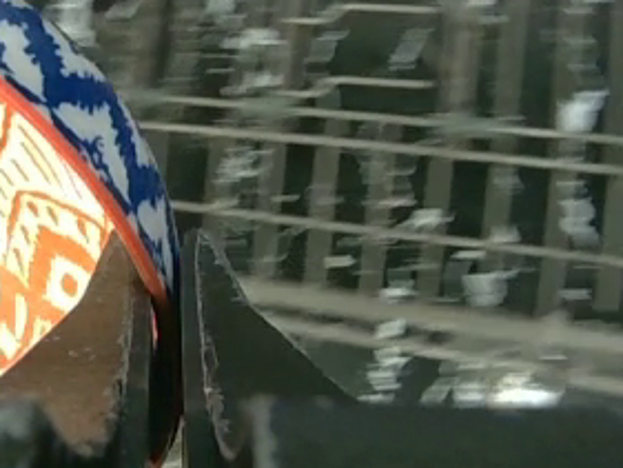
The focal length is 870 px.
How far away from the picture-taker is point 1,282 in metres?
0.166

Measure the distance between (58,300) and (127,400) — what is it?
89mm

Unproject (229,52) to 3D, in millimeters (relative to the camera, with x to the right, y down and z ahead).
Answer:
(-52, -115, 540)

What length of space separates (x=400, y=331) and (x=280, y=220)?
0.298 ft

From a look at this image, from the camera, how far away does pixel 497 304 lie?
1.633 feet

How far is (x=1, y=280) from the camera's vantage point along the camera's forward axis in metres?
0.166

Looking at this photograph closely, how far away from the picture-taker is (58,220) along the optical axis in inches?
6.25

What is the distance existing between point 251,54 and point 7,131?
1.297 ft

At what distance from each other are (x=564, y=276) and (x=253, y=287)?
170 millimetres

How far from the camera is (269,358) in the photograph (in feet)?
0.306

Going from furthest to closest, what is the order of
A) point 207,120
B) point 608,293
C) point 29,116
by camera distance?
point 207,120, point 608,293, point 29,116

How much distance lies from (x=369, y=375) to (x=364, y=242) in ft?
0.243

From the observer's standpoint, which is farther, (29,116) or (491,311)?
(491,311)

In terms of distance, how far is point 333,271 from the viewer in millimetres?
513

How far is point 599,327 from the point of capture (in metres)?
0.489

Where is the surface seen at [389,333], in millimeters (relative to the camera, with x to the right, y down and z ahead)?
(41, 54, 505)

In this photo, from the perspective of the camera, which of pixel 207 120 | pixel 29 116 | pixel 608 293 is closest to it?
pixel 29 116

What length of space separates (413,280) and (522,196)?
75 mm

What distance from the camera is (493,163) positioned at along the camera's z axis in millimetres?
507

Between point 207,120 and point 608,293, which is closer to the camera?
point 608,293

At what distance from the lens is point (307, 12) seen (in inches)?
21.06

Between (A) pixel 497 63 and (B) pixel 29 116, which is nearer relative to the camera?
(B) pixel 29 116

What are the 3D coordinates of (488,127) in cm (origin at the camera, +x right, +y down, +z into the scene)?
(9.9, -6.1, 50.9)
